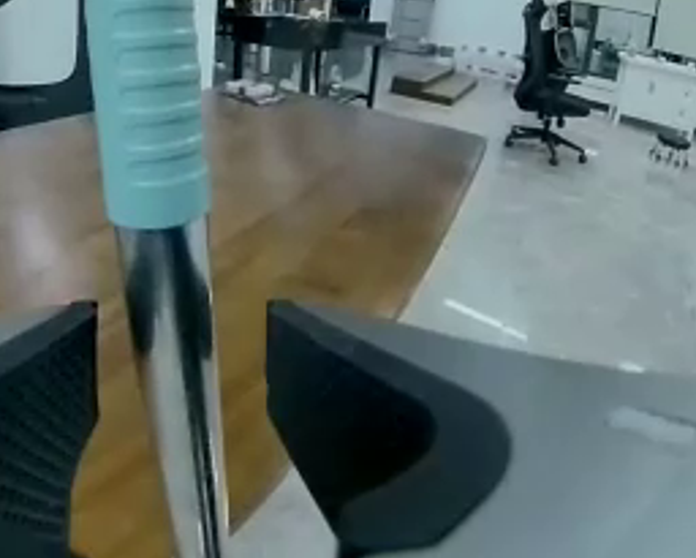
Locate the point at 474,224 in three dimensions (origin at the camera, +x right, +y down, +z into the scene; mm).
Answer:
(652, -252, 2244)

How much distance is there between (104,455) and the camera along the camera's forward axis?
0.204 metres

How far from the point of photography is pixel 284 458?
241mm

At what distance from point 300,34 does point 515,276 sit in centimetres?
145.7

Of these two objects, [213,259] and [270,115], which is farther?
[270,115]

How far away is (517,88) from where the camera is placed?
306.8 centimetres

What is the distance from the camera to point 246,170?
1.696ft

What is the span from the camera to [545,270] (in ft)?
6.554

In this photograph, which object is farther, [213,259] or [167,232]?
[213,259]

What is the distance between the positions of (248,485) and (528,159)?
343.7cm

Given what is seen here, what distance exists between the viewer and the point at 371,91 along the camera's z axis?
2.632m

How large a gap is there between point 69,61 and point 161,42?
1.798 m

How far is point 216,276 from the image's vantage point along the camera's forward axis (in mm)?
342

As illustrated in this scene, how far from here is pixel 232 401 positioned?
0.259 metres

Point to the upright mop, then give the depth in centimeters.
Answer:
(145, 39), 5.8 centimeters

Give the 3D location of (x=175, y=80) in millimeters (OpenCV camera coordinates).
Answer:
(-31, -36, 65)

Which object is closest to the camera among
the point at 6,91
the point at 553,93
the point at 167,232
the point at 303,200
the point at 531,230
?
the point at 167,232

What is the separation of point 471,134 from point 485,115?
3.647m
